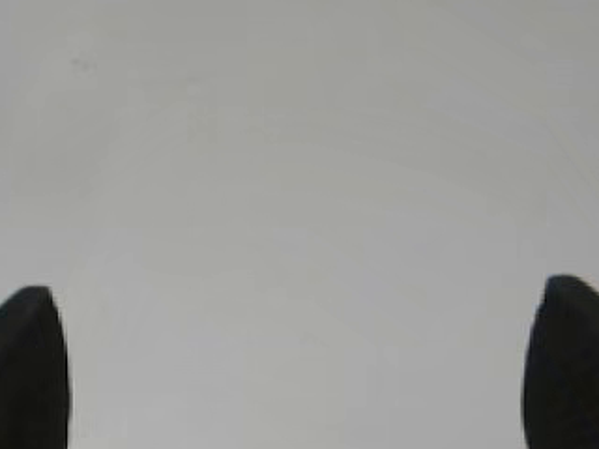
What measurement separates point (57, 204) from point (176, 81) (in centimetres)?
8.6

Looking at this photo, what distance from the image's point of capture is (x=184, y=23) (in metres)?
0.464

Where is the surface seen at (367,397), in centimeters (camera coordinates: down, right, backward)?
(6.4, 2.5, -34.6)

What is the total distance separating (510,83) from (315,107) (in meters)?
0.094

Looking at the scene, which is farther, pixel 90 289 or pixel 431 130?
pixel 431 130

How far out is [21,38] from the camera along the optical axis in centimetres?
46.0

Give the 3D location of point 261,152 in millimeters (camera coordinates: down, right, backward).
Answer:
(-33, -17, -414)

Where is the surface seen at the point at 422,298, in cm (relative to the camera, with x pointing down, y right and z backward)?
(2.9, 4.9, -36.9)

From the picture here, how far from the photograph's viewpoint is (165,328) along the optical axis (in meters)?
0.365

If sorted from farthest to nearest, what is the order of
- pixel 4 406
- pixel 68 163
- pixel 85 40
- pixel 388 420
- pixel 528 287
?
pixel 85 40, pixel 68 163, pixel 528 287, pixel 388 420, pixel 4 406

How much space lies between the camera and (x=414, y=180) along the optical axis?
403 millimetres

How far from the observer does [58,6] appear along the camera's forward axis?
47.3 cm

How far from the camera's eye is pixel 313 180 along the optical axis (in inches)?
15.91

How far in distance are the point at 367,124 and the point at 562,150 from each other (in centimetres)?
8.8

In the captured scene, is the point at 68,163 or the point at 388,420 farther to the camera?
the point at 68,163

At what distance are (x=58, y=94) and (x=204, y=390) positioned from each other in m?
0.171

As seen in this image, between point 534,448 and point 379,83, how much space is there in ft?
1.087

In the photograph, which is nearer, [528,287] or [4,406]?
[4,406]

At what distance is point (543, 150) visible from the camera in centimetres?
41.0

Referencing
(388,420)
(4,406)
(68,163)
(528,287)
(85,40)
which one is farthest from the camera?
(85,40)

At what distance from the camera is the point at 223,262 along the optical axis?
0.381m

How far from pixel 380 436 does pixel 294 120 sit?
0.155 meters

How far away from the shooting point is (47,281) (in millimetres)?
378
